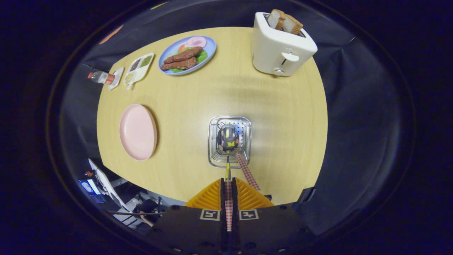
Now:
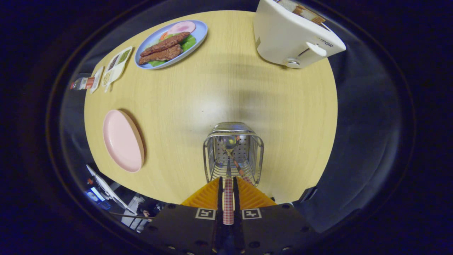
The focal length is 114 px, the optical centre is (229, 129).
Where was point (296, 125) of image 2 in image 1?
[288, 125]
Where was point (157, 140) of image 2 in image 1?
[170, 133]
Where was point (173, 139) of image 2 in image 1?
[184, 133]
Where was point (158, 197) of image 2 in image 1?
[160, 191]
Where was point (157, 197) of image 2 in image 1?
[159, 191]
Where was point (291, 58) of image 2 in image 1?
[277, 68]
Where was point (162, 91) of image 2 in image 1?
[179, 95]
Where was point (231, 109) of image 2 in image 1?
[233, 112]
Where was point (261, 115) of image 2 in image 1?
[256, 115]
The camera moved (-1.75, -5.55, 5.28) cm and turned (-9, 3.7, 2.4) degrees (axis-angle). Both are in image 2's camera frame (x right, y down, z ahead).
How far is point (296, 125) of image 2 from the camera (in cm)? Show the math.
In image 1: (288, 125)
Lens distortion: too large to triangulate
Depth ≈ 23.4 cm
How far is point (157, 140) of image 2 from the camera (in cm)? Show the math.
In image 1: (170, 133)
Lens distortion: too large to triangulate
Depth ≈ 23.9 cm
